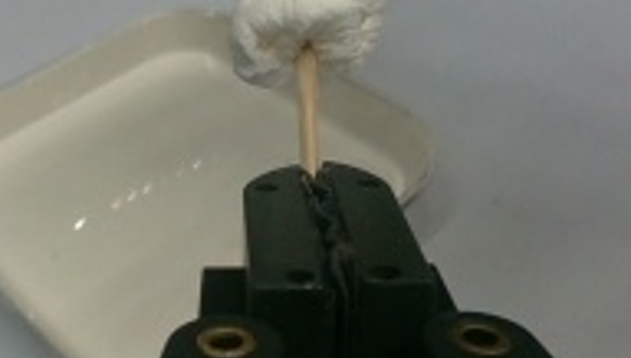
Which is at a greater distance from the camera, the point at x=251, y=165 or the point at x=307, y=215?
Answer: The point at x=251, y=165
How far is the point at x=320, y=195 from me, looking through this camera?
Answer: 102 mm
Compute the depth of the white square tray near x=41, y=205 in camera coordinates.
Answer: 253 mm
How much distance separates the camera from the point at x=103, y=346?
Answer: 212 mm
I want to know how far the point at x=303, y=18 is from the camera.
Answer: 121 mm
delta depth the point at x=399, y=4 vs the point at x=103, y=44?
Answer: 57 mm
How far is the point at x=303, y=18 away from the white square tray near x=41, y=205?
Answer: 169 mm
